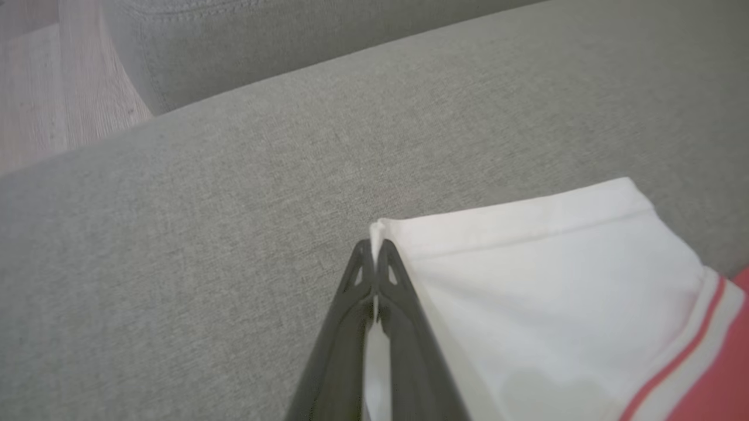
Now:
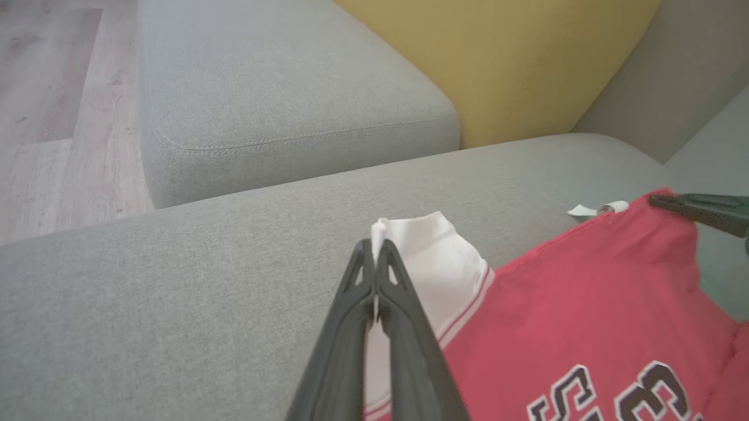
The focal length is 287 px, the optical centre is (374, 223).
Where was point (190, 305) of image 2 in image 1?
[179, 338]
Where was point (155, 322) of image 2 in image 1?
[127, 372]
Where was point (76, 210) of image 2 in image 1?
[85, 116]
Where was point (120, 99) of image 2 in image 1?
out of view
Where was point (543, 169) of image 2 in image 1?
out of view
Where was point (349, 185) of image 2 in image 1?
[441, 60]
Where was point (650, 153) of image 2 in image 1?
out of view
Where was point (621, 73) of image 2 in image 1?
out of view
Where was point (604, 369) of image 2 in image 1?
out of view
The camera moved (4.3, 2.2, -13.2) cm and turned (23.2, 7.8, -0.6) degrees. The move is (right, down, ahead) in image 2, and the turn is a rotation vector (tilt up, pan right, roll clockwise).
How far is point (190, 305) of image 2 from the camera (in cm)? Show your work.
Match in image 1: (179, 338)
Lens distortion: small
Without the rotation = (179, 338) rotated by (-23.2, -7.8, 0.6) degrees = (28, 541)
Shift in y = 541 - 305 = 236 px
Pixels from centre = 541 - 223 = 318 px
Depth = (focal length · move down - pixels from centre · move ahead) / shift = (287 · 2.2 - 318 · (-13.2)) / 236 = (631.4 - (-4197.6)) / 236 = 4829 / 236 = 20.5 cm
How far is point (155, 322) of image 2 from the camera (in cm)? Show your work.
Match in image 1: (127, 372)
Lens distortion: too large to triangulate
Depth by eye ≈ 19.2 cm
